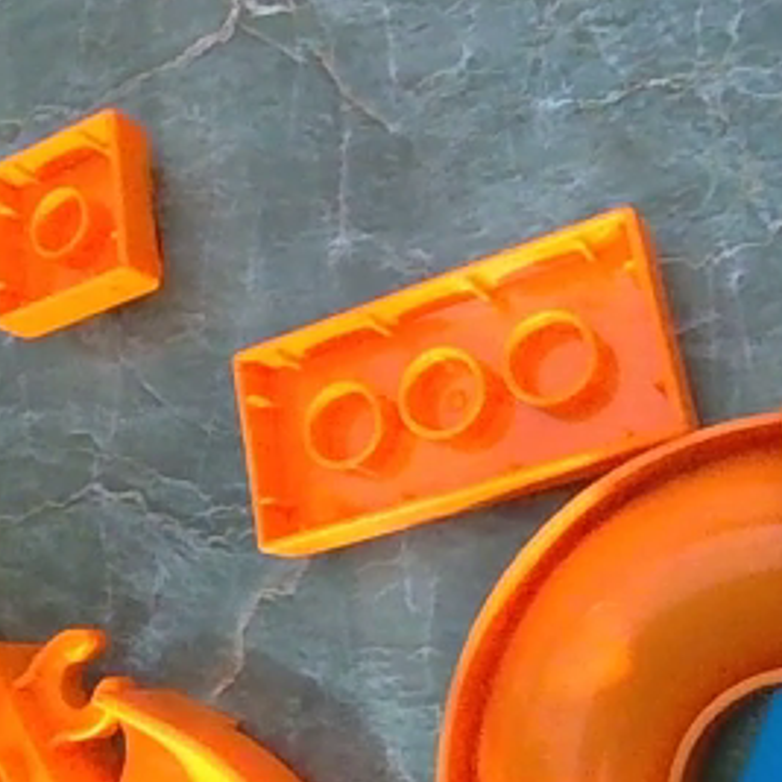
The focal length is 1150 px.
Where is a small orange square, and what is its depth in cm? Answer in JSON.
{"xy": [71, 235], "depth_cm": 20.8}
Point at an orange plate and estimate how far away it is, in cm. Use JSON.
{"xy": [519, 370], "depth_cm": 15.6}
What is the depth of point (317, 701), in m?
0.176
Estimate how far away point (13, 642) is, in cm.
19.5
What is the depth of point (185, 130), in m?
0.208
